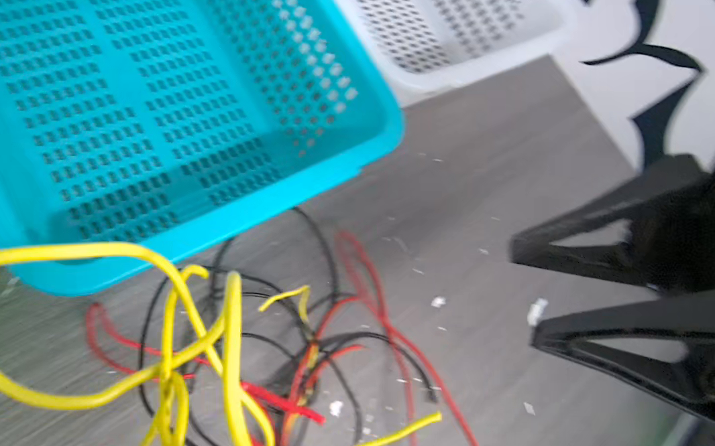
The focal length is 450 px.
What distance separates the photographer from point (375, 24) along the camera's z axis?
0.530m

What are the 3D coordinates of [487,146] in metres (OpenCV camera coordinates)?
(0.134, -0.075, 0.543)

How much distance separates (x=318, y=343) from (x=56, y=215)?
210mm

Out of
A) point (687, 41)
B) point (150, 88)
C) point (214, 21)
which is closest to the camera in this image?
point (150, 88)

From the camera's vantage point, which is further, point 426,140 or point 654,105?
point 654,105

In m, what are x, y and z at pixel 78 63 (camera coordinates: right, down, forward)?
(-0.219, -0.119, 0.327)

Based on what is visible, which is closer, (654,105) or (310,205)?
(310,205)

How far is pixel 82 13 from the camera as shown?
0.346 m

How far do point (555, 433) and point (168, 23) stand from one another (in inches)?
18.86

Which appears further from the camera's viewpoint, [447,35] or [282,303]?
[447,35]

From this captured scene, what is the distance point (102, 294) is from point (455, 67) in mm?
308

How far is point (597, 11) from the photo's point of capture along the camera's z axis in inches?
27.61

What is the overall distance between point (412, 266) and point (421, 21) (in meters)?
0.290

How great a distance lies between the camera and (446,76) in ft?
1.230

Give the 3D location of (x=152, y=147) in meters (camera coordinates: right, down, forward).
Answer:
(-0.160, -0.056, 0.331)

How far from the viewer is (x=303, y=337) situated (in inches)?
13.38

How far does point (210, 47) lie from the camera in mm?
398

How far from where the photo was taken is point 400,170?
465 mm

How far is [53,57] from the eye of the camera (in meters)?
0.319

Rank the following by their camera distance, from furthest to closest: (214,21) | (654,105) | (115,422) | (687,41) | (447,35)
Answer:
(654,105) → (687,41) → (447,35) → (214,21) → (115,422)

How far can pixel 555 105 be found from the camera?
63.9cm

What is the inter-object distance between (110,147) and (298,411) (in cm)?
23.1

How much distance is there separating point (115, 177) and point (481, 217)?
35.1 cm
